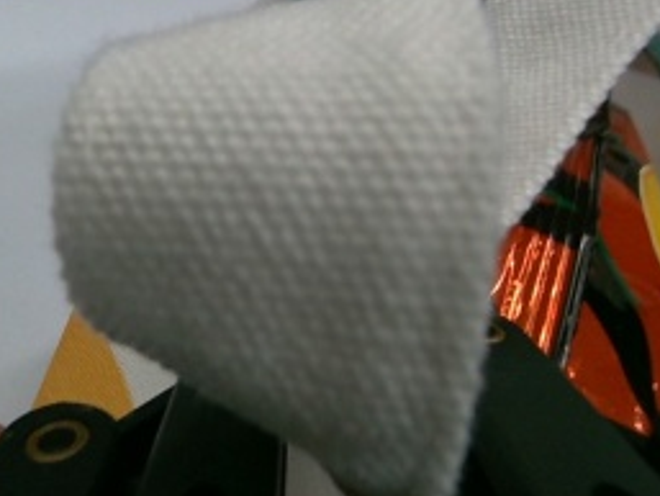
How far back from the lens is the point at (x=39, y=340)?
0.19 metres.
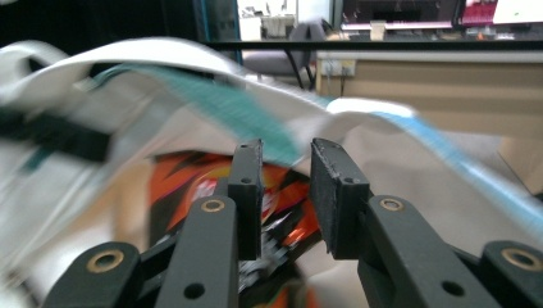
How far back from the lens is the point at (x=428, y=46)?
1.00 metres.
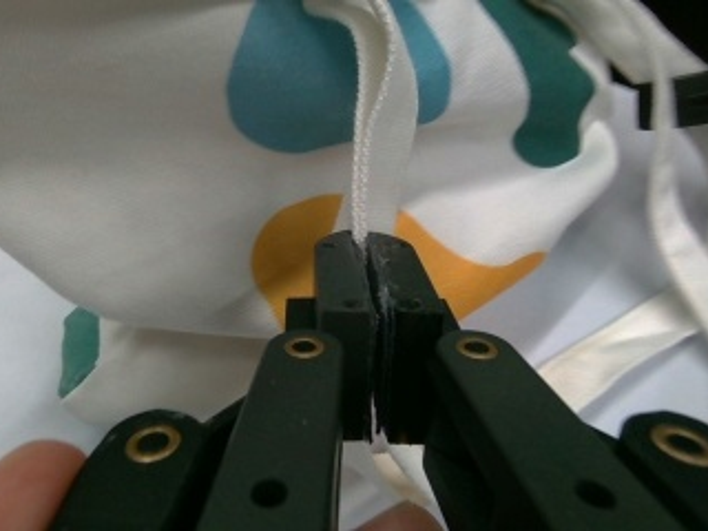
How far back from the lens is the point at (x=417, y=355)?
0.08 metres.
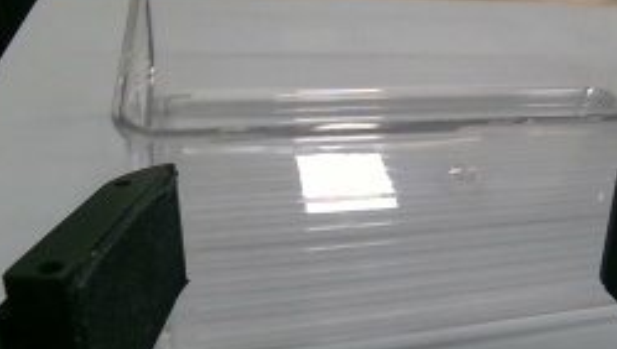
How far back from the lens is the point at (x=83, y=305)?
0.07 metres.
